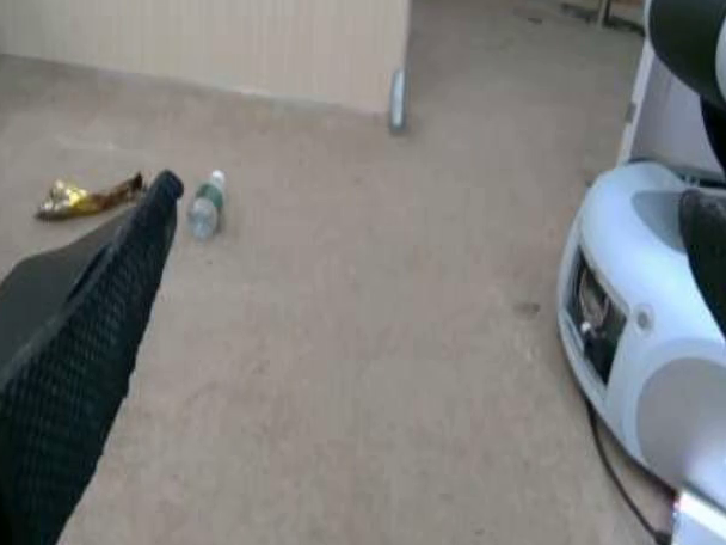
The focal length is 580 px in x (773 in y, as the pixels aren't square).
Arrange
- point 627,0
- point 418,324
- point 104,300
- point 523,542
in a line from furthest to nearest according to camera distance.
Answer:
point 627,0 > point 418,324 > point 523,542 > point 104,300

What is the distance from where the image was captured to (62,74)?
1.617 metres

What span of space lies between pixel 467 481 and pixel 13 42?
5.183ft

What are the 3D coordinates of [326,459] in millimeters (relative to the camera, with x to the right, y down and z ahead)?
(-46, 182, 776)

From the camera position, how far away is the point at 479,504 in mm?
754

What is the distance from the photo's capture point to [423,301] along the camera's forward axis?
3.480ft

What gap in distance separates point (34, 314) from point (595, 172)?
171.6 cm

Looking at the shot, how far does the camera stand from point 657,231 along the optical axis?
0.857 m

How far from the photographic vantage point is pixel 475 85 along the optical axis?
208.8 cm

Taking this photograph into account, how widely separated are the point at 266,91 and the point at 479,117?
66.9 centimetres

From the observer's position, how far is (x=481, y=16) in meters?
3.040

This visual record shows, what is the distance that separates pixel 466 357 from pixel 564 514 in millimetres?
258

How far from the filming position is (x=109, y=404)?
9.7 cm

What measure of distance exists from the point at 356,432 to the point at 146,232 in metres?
0.730

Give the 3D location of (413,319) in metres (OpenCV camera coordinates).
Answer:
(0.088, 0.061, 1.015)

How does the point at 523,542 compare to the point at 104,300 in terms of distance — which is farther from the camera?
the point at 523,542

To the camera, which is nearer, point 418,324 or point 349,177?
point 418,324

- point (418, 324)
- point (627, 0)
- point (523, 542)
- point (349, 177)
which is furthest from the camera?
point (627, 0)

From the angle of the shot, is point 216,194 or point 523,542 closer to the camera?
point 523,542

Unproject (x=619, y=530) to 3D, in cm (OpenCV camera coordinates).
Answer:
(32.9, 24.7, 75.2)

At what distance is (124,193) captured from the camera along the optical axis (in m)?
1.163

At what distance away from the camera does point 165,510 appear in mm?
697

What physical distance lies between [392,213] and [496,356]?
1.325 feet
